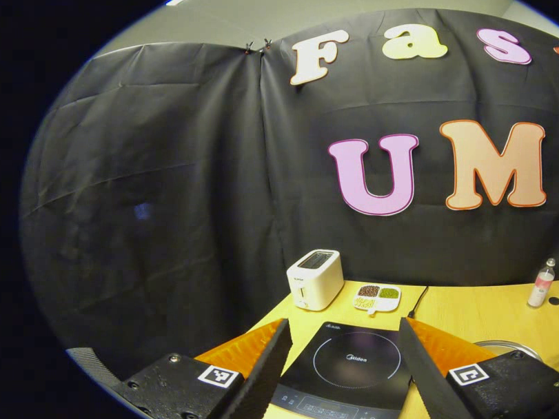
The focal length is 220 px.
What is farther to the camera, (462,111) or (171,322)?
(171,322)

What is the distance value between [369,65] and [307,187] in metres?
0.578

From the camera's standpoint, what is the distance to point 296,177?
86.8cm

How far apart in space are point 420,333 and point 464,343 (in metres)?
0.030

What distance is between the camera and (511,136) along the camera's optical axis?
0.346 metres

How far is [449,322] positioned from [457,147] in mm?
623

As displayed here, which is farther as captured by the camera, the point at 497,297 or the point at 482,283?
the point at 482,283

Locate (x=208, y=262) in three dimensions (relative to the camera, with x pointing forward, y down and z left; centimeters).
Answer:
(74.6, 20.3, 26.4)

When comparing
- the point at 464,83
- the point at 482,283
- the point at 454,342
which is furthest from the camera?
the point at 482,283

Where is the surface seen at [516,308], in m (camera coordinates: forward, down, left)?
(0.315, 0.363, -0.726)

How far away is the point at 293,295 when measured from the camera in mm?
694

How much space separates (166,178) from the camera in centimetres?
67.7

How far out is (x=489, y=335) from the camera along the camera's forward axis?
0.292 meters

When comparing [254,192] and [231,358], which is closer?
[231,358]

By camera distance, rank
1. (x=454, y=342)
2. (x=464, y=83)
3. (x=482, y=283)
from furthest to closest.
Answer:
1. (x=482, y=283)
2. (x=464, y=83)
3. (x=454, y=342)

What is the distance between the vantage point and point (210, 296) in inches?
28.68

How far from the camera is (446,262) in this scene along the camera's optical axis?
1.956 ft

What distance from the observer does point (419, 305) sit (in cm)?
55.3

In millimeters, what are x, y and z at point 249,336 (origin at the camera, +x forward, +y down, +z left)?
(116, 87, 25)

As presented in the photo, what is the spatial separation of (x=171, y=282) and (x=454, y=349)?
0.779 m

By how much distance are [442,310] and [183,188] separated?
972 millimetres

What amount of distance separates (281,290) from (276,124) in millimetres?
784

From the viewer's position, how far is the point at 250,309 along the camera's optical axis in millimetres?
813
